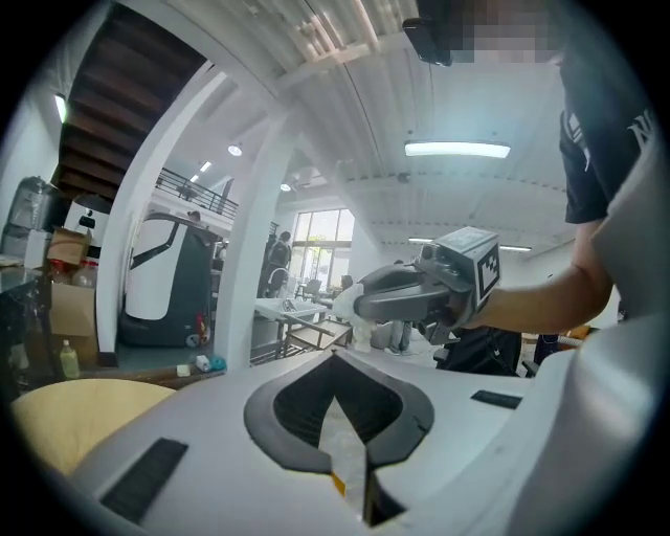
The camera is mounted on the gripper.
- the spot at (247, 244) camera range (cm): 106
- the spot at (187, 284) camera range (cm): 100
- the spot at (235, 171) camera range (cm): 510
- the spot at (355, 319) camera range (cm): 17
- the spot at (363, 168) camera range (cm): 223
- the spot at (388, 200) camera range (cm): 302
